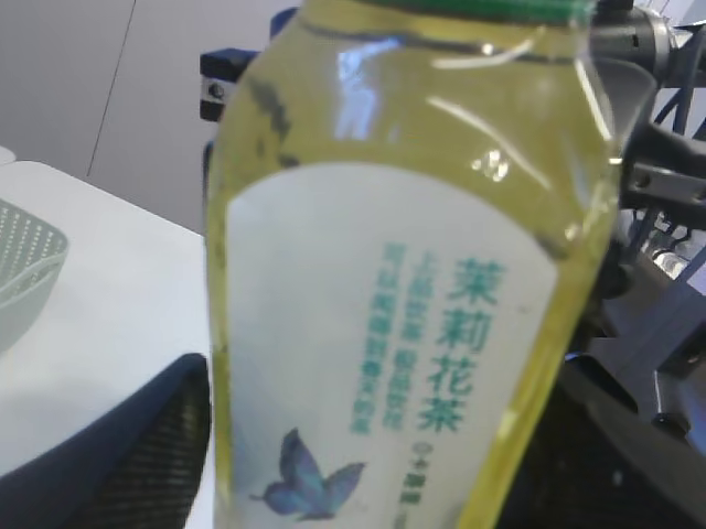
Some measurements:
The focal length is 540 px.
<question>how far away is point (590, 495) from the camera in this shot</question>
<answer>3.4in.</answer>
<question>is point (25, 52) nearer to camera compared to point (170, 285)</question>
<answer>No.</answer>
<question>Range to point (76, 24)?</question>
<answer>45.9in.</answer>
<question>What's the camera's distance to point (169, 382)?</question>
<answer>4.0in.</answer>
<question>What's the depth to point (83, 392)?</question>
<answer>17.1in.</answer>
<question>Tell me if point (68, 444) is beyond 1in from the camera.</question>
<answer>Yes.</answer>
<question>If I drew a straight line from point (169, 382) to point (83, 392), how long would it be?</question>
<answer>15.4in.</answer>
